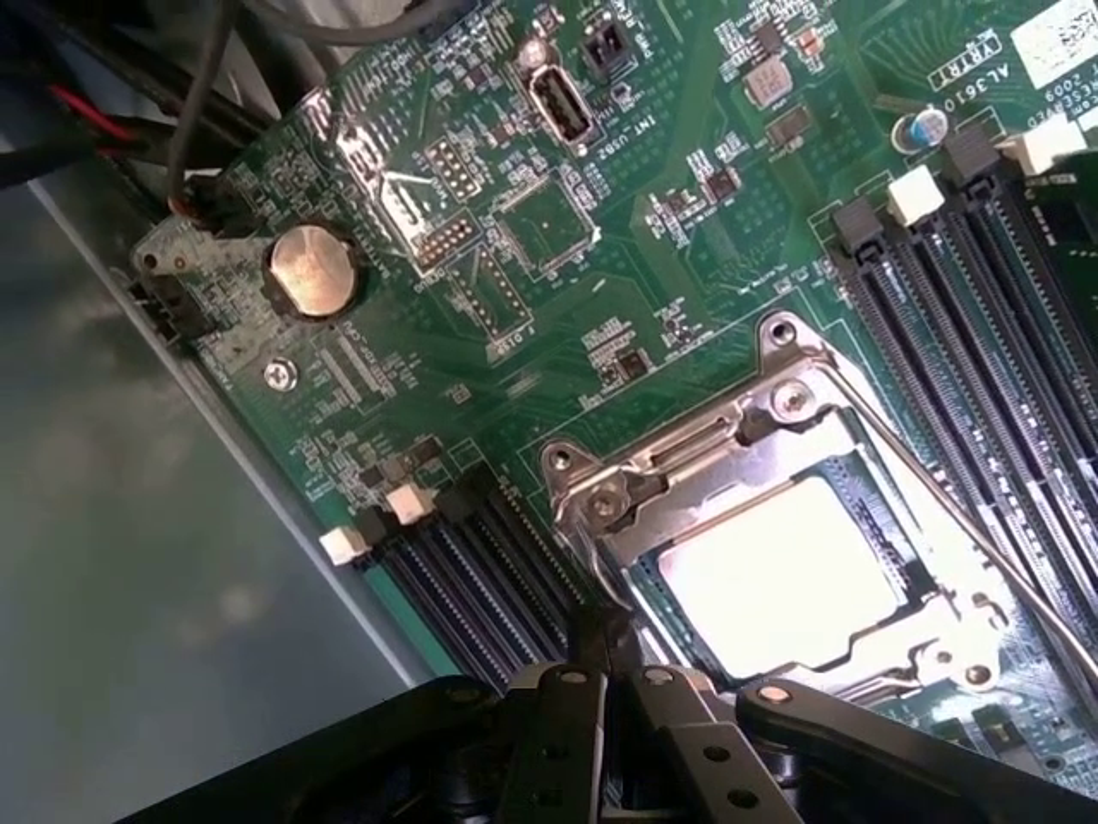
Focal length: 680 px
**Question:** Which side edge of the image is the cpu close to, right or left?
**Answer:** right

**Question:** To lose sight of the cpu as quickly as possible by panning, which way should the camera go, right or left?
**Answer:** left

